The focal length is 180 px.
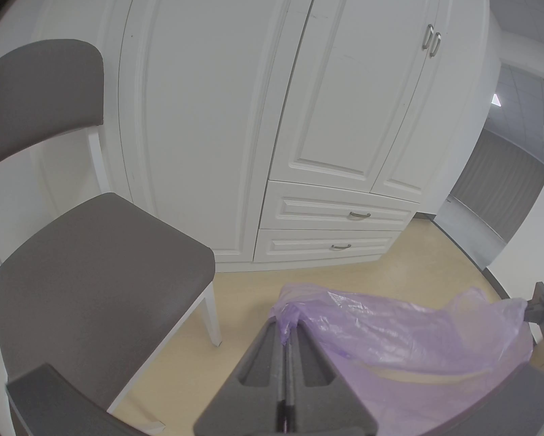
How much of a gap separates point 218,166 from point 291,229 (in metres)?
0.34

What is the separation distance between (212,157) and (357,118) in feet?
1.36

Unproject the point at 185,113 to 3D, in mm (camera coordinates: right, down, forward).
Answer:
(-201, -241, 355)

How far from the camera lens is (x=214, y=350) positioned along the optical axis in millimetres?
470

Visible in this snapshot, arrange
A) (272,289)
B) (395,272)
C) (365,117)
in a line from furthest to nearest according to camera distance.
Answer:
1. (395,272)
2. (272,289)
3. (365,117)

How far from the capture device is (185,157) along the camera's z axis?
1.371ft

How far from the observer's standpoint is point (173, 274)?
217 mm

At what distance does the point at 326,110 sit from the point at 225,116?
257mm

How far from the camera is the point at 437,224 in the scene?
1770mm

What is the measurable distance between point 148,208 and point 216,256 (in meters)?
0.30

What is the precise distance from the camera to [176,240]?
0.27 meters

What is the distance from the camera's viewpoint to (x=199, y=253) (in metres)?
0.26

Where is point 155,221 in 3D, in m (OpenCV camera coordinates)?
(-0.219, 0.004, 0.298)

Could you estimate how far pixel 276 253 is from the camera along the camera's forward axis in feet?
2.34

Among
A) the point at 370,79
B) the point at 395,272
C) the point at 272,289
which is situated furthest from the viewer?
the point at 395,272

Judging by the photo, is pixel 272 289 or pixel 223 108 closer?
pixel 223 108

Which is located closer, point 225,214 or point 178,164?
point 178,164

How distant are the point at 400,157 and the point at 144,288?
2.590 ft

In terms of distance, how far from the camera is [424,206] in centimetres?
162.9

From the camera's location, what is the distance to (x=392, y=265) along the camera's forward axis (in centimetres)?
97.2

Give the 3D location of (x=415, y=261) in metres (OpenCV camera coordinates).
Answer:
(1.089, 0.317, 1.050)

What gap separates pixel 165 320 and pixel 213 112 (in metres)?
0.41

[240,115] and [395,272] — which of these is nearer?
[240,115]
